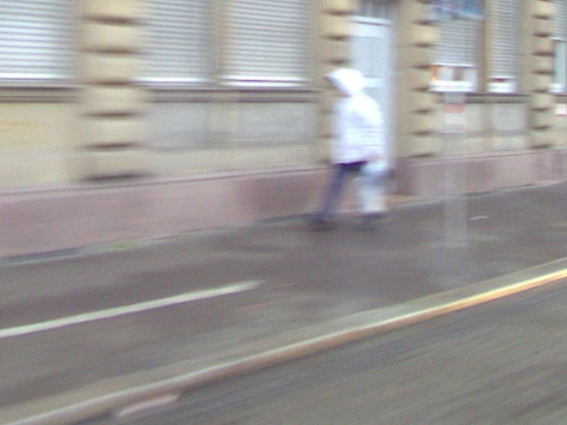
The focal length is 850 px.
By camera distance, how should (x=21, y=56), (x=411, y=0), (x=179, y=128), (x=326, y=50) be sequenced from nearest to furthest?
(x=21, y=56), (x=179, y=128), (x=326, y=50), (x=411, y=0)

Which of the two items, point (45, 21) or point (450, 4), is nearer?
point (45, 21)

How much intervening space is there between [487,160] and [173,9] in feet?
19.4

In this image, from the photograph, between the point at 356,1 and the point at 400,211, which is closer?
the point at 400,211

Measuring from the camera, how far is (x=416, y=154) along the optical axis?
11.5 metres

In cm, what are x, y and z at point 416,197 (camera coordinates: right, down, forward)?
(166, -22, 1138)

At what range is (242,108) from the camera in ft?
30.0

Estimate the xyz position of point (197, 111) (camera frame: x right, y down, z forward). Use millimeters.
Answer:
(-878, -984, 8635)

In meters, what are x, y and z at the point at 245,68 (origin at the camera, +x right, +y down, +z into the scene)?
(-0.42, -1.52, 9.33)

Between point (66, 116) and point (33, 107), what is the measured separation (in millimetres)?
345

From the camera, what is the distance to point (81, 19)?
7388mm

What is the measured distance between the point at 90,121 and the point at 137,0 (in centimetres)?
119

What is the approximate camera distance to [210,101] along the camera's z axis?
28.7 ft

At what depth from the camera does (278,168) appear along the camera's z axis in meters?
9.46

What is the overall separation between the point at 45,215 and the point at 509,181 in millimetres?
8021

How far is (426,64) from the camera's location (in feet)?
37.8

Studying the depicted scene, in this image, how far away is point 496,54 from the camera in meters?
13.2

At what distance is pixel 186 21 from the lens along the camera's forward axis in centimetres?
863

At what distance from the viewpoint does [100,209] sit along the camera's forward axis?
7577mm

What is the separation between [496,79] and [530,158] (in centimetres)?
128

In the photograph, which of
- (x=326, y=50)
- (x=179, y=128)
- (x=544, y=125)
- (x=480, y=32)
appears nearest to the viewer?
(x=179, y=128)

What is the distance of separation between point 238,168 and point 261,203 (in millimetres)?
458

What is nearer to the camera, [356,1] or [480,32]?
[356,1]
